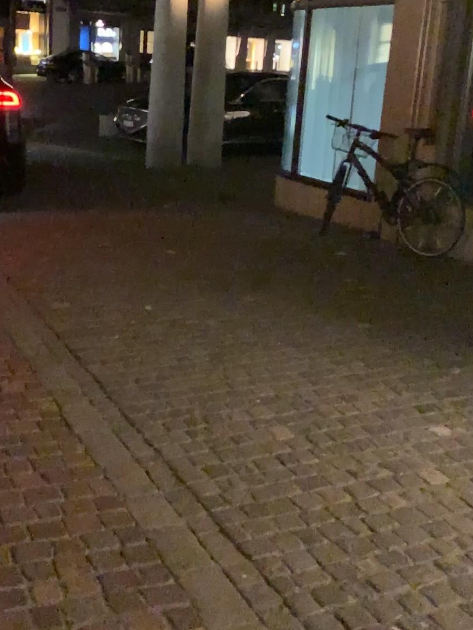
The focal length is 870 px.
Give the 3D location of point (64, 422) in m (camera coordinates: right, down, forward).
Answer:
(-0.70, 0.43, 3.51)

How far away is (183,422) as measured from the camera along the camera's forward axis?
360 centimetres

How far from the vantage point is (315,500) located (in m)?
3.03

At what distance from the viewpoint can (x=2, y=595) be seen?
2355mm

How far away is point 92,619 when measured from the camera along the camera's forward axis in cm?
231

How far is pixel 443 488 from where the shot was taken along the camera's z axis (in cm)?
316

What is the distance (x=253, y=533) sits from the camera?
9.19 feet

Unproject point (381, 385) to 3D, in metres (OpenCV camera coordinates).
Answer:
(0.66, 0.32, 4.09)

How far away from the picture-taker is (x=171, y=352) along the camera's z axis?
14.6 feet

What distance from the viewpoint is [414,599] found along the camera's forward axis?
8.25 ft

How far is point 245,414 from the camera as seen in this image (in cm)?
372
